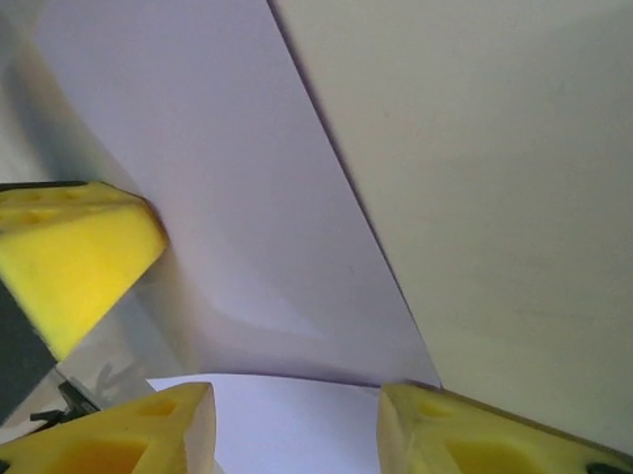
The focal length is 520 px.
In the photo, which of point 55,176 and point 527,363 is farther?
point 55,176

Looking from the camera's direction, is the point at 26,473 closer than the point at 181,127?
Yes

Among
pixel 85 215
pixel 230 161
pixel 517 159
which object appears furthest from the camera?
pixel 85 215

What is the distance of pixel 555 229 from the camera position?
6.0 cm

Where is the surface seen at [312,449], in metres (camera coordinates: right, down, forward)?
(-0.001, 0.058, 0.141)

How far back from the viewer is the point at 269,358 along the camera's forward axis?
0.439ft

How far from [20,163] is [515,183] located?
23.6 cm

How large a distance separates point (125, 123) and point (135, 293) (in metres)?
0.085

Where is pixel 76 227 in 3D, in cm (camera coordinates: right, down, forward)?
(-6.0, -0.2, 12.5)

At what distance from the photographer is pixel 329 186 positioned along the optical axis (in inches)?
3.32

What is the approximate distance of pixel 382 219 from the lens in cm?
7.9

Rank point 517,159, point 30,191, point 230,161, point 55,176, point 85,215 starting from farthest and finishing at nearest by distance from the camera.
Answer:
point 55,176, point 30,191, point 85,215, point 230,161, point 517,159

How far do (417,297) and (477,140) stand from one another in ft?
0.097

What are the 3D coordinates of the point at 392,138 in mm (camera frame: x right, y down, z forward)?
(10, -14, 70)

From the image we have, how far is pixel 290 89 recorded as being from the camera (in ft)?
0.262

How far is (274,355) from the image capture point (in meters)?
0.130

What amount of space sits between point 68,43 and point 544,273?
0.419 ft

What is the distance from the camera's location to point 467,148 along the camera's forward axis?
6.3 centimetres

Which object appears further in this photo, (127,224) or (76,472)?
(127,224)

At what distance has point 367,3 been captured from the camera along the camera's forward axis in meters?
0.063

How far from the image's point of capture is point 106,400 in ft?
1.251

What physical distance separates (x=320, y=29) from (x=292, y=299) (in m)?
0.058

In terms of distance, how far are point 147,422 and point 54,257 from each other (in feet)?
0.215
